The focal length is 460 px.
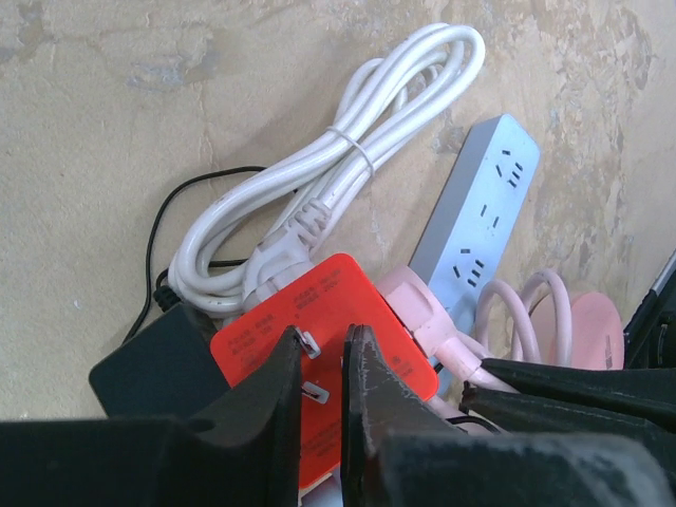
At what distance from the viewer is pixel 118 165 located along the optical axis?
0.194 meters

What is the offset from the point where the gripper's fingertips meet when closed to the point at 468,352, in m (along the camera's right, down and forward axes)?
(0.051, 0.012, 0.020)

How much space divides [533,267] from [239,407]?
297 mm

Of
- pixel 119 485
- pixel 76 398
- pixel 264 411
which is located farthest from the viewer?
pixel 76 398

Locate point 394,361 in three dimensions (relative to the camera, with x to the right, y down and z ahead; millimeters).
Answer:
(19, 36, 151)

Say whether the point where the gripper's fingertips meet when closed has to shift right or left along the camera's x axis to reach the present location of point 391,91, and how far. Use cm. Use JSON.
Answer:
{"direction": "right", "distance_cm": 2.5}

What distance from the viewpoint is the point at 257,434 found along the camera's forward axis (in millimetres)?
70

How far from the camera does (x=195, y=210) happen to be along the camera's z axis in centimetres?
21.0

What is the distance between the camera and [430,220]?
0.911ft

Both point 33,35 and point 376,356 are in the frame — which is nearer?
point 376,356

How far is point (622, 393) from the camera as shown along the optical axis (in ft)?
0.468

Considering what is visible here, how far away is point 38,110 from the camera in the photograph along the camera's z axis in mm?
180

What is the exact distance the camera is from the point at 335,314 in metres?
0.156

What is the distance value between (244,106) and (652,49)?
416mm

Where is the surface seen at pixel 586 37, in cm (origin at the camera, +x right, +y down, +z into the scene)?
(20.5, -17.8, 36.3)

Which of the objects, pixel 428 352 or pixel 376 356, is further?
pixel 428 352

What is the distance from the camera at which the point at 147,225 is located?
20.0cm

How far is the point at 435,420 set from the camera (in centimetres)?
7.7

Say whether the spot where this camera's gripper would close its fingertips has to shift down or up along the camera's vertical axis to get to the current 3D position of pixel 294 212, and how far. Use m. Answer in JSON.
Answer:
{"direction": "up", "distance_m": 0.042}

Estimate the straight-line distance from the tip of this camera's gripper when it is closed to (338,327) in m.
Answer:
0.007

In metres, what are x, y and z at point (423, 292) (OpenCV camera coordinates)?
(0.031, 0.014, 0.163)

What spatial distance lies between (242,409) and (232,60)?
0.598 ft

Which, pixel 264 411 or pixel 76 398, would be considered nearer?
pixel 264 411

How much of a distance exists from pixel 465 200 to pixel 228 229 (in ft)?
0.445

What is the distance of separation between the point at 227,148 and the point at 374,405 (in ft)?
0.539

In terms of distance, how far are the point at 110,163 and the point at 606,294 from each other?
0.387 metres

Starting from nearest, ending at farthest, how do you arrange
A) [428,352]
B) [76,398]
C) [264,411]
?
1. [264,411]
2. [428,352]
3. [76,398]
